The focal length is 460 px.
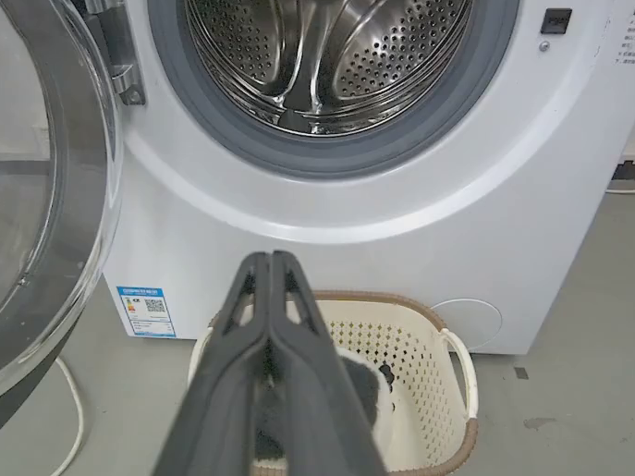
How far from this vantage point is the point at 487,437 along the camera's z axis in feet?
2.014

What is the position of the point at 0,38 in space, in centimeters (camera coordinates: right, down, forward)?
(-19.5, -12.3, 25.9)

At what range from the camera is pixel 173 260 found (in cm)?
58.7

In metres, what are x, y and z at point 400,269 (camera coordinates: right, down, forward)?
(0.104, 0.040, 0.578)

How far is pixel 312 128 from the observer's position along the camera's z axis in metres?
0.522

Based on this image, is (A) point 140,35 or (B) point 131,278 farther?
(B) point 131,278

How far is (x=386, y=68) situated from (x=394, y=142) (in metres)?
0.079

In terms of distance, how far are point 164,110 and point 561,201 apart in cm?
44.4

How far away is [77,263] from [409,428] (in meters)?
0.454

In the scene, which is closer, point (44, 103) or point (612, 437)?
point (44, 103)

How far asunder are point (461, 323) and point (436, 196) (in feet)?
0.688

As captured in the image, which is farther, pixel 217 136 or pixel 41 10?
pixel 217 136

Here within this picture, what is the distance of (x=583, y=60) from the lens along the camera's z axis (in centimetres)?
42.7

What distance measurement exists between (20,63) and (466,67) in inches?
14.90

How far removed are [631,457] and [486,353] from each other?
0.217 m

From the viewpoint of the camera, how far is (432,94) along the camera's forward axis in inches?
18.65

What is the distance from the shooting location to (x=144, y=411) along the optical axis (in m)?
0.625

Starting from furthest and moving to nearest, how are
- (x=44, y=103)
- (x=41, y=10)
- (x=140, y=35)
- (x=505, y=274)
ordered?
(x=505, y=274)
(x=140, y=35)
(x=44, y=103)
(x=41, y=10)

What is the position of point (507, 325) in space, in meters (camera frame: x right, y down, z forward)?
(0.261, 0.122, 0.640)

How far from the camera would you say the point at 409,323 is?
23.52 inches

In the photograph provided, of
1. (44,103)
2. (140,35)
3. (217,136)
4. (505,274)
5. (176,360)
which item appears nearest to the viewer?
(44,103)

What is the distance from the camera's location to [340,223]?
0.556 metres

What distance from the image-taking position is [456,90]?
18.00 inches
